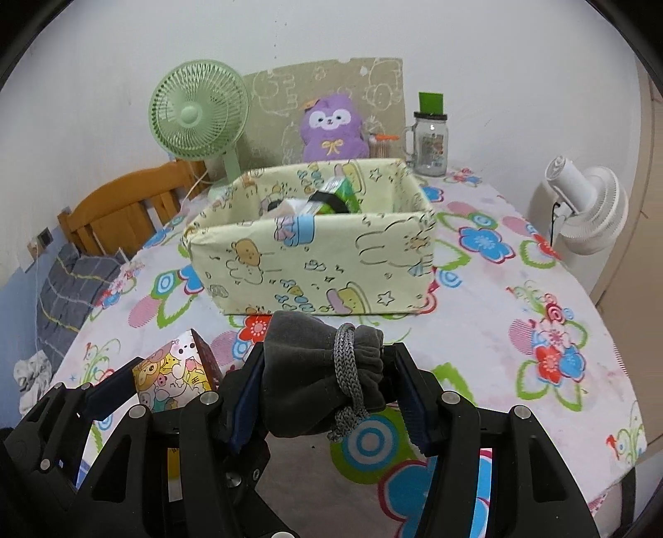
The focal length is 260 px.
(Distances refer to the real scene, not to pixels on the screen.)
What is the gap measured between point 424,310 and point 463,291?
2.00 inches

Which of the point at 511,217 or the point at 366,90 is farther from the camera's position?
the point at 366,90

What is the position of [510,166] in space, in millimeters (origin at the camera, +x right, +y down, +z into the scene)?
(526, -341, 548)

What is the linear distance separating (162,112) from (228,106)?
144mm

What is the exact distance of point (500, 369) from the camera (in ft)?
0.531

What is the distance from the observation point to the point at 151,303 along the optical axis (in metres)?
0.275

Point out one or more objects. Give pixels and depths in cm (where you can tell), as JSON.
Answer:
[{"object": "dark grey drawstring pouch", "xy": [315, 373], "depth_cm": 9.3}, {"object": "grey braided cord", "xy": [346, 381]}, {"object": "green-and-black packet", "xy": [336, 195], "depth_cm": 24.2}]

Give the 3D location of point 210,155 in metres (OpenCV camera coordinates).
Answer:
(-0.241, -0.259, 0.427)

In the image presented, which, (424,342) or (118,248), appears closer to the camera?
(424,342)

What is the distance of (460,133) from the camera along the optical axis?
20.49 inches

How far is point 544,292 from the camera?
0.209 metres

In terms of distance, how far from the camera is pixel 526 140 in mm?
483

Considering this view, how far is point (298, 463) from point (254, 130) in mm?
695

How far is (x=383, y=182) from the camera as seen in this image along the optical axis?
0.278 m

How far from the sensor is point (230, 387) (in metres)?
0.082

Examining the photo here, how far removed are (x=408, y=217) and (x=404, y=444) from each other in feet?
0.487

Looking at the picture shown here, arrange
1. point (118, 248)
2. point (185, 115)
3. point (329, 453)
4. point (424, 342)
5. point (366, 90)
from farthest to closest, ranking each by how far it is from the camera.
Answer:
1. point (118, 248)
2. point (366, 90)
3. point (185, 115)
4. point (424, 342)
5. point (329, 453)

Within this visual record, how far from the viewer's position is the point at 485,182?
0.449m
